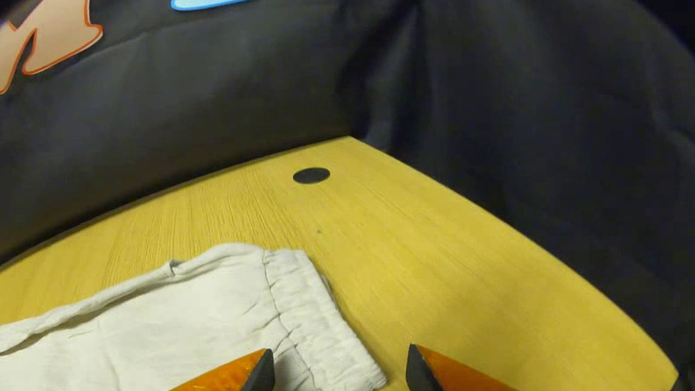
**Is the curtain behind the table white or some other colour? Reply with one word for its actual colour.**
Black

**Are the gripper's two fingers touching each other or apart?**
Spread apart

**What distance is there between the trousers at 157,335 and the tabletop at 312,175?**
Measured point to point, the trousers at 157,335 and the tabletop at 312,175 are 0.321m apart.

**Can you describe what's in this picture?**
A pale garment with a gathered edge lies on a yellowish wooden table in front of dark fabric, with two orange and black gripper fingertips at the bottom.

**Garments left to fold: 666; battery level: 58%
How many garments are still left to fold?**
There are 666 garments left to fold.

